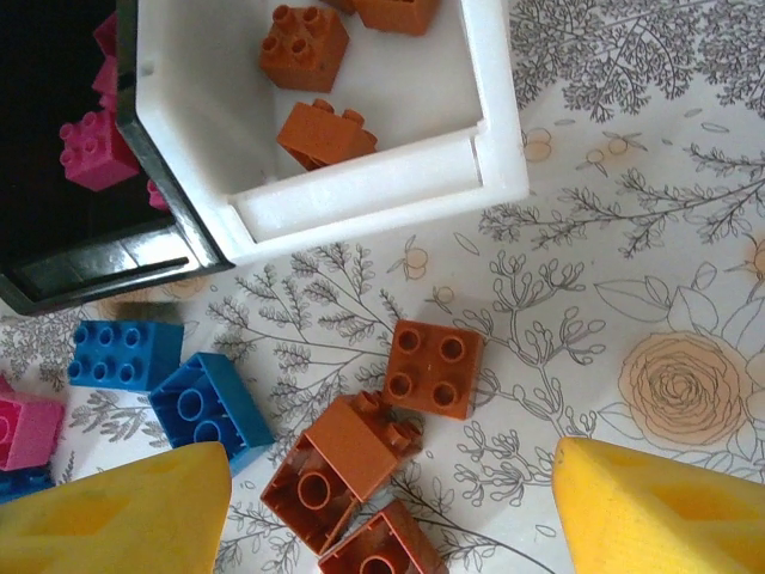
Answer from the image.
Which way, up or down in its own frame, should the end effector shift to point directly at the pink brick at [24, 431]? Down
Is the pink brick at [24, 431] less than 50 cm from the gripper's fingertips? Yep
